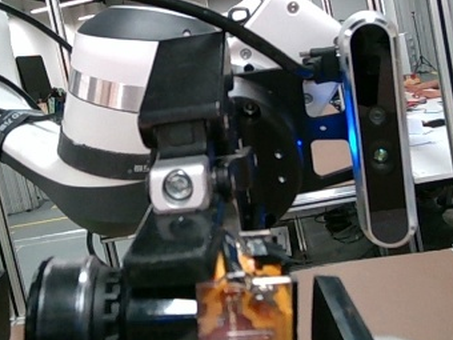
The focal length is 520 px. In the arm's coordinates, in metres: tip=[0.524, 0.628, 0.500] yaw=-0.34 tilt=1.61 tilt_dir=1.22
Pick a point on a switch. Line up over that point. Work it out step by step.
Switch: pixel (245, 338)
Spot straight below the gripper: (165, 285)
Gap right in the picture ≈ 0.022 m
Gap up in the picture ≈ -0.014 m
Picture right, in the arm's axes = (cos(yaw), sin(yaw)) = (cos(-0.34), sin(-0.34)) = (0.943, -0.333)
Picture up, in the arm's axes = (-sin(yaw), cos(yaw)) = (0.333, 0.943)
Move = gap right × picture right + gap up × picture up = 0.022 × (0.943, -0.333) + (-0.014) × (0.333, 0.943) = (0.016, -0.021) m
Goal = tip + move = (0.524, 0.628) + (0.016, -0.021) = (0.540, 0.607) m
Distance to move = √(0.016² + (-0.021)²) = 0.026 m
Lined up already (within 0.02 m)? 0.026 ≥ 0.02, so no
